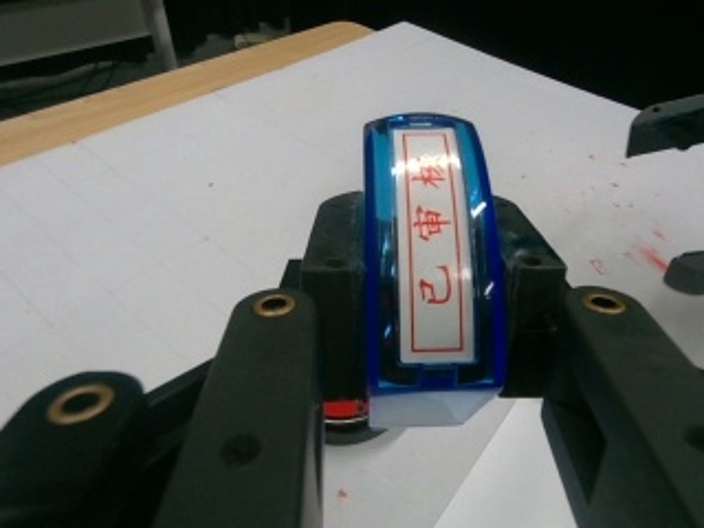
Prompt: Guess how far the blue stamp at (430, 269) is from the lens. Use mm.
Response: 87 mm

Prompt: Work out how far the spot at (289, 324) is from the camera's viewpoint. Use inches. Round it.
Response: 3 in

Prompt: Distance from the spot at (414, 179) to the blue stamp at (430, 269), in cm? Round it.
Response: 2 cm

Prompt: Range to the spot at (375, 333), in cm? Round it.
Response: 9 cm

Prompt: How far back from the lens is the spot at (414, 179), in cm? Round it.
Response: 9 cm

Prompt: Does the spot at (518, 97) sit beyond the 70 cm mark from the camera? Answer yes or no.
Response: no

